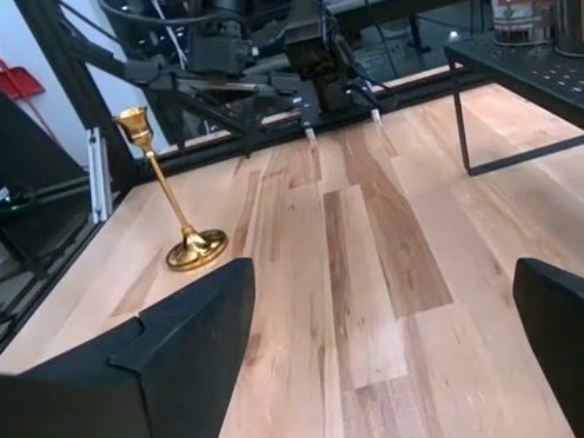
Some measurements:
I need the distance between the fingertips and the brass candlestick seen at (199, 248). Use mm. 397 millimetres
